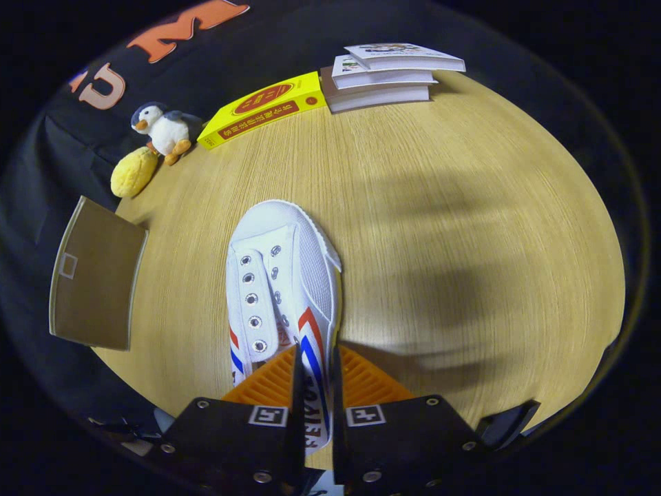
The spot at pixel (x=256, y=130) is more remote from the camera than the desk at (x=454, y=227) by 17.4 cm.
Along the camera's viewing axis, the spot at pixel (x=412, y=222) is 17.4 cm out.
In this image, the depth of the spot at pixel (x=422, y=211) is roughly 17.5 cm.
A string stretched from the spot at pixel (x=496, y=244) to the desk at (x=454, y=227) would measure 3.8 cm.
